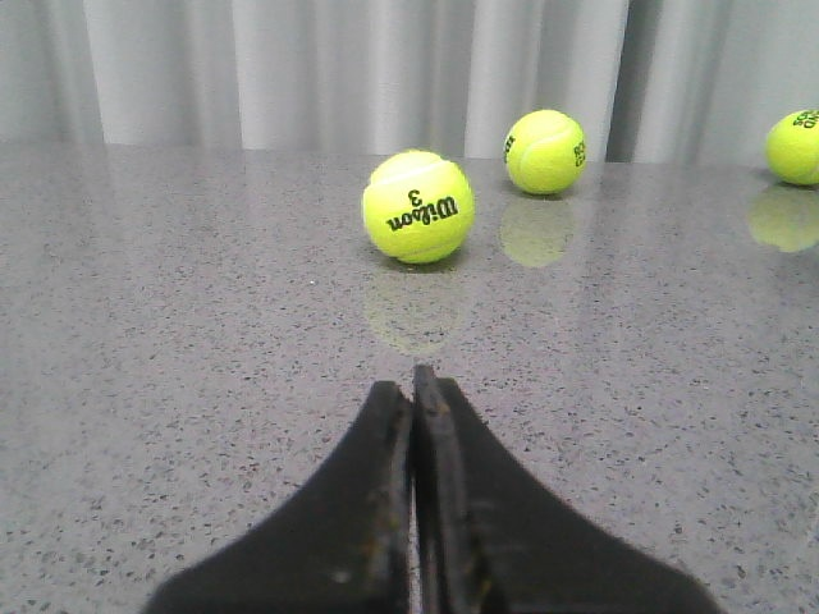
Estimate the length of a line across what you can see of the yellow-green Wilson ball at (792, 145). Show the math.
Real size ≈ 6.0 cm
Edge pixels: (792, 114), (792, 183)
Size in pixels = 183 - 114 = 69 px
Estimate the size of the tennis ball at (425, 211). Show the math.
Real size ≈ 6.6 cm
Edge pixels: (368, 183), (467, 232)
Size in pixels = √((467 - 368)² + (232 - 183)²) = 110 px
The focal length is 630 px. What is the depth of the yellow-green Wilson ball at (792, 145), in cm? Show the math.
Depth = focal length × real size / size in pixels = 630 × 6.0 / 69 = 54.8 cm
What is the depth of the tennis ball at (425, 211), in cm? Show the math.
Depth = focal length × real size / size in pixels = 630 × 6.6 / 110 = 37.8 cm
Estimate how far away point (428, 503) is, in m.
0.098
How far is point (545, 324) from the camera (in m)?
0.325
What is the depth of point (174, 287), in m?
0.358
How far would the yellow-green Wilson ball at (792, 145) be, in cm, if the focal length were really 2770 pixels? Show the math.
Depth = focal length × real size / size in pixels = 2770 × 6.0 / 69 = 240.9 cm
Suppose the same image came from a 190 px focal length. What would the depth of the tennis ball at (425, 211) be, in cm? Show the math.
Depth = focal length × real size / size in pixels = 190 × 6.6 / 110 = 11.4 cm
